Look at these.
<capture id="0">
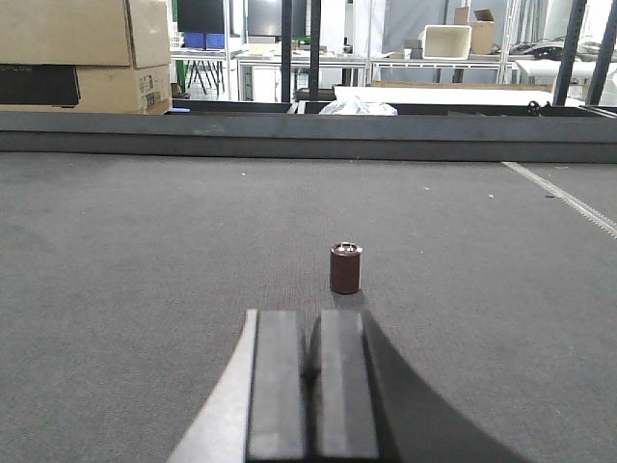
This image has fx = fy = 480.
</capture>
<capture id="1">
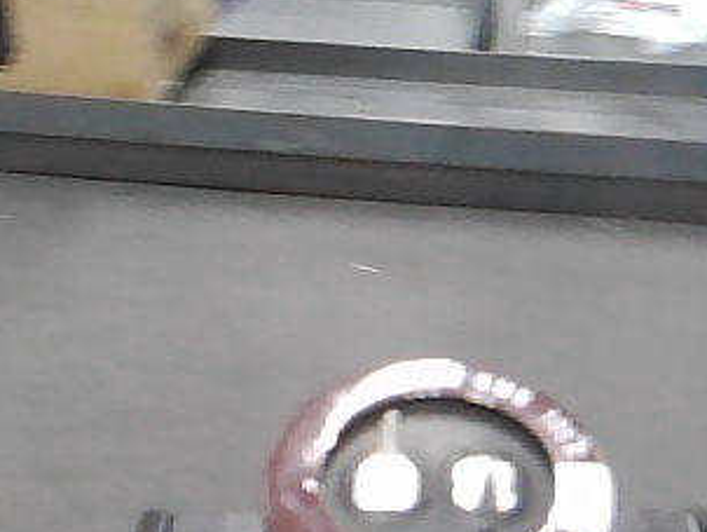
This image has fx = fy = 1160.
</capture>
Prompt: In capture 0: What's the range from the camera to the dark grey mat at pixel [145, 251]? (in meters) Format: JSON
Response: {"value_m": 0.534}

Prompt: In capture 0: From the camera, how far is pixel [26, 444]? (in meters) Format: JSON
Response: {"value_m": 0.286}

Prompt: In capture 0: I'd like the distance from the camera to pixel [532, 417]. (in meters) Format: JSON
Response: {"value_m": 0.311}

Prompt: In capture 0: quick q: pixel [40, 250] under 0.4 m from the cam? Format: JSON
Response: {"value": false}

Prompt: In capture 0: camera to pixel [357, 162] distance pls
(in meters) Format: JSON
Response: {"value_m": 0.895}

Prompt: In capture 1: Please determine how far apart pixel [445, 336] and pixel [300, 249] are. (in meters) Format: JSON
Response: {"value_m": 0.165}

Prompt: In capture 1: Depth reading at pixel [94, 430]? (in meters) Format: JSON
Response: {"value_m": 0.735}

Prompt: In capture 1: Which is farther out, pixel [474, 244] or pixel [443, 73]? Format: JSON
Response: {"value": "pixel [443, 73]"}

